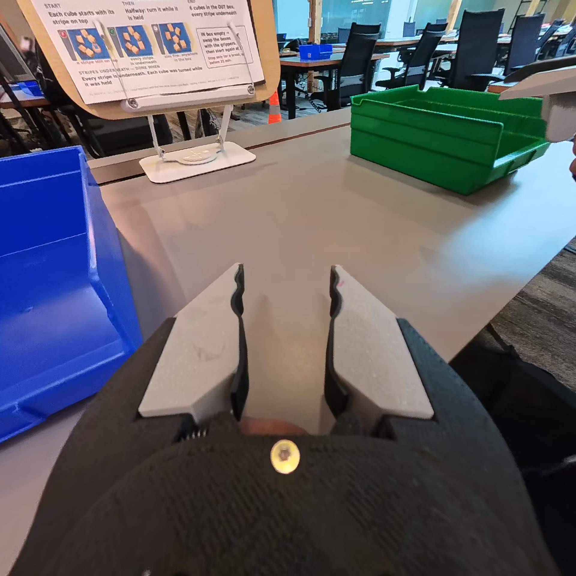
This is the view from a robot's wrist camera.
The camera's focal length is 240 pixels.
Of pixel (139, 257) and pixel (403, 164), the one nearer the lens is pixel (139, 257).
Of pixel (1, 57) and pixel (298, 254), the one nearer the lens is pixel (298, 254).
Of pixel (43, 382) and pixel (494, 325), the one nearer the lens is pixel (43, 382).
The z-distance from the camera to pixel (341, 291) is 107 millimetres.
